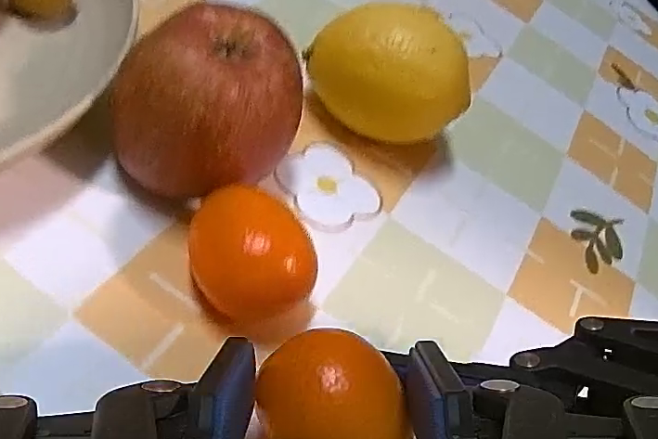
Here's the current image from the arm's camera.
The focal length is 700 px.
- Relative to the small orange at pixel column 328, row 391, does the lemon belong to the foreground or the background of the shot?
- the background
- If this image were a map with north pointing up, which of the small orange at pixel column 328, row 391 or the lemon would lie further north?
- the lemon
